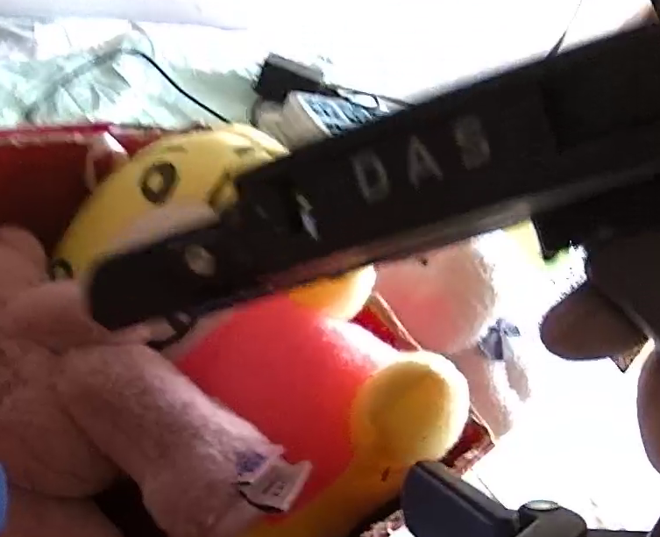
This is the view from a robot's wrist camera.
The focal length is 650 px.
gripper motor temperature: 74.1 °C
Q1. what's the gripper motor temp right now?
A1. 74.1 °C

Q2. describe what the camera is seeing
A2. Several plush toys, including a yellow one with a red body and a fuzzy pink one, sit in and around a red box, with a black bar crossing in front and some cables and a crumpled pale cloth behind.

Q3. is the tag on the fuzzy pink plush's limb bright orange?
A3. No, the tag on the pink plush is whitish, not orange.

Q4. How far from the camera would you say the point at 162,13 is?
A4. 65.9 centimeters

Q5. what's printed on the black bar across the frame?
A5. It has the letters "DAS" printed on it in a light color.

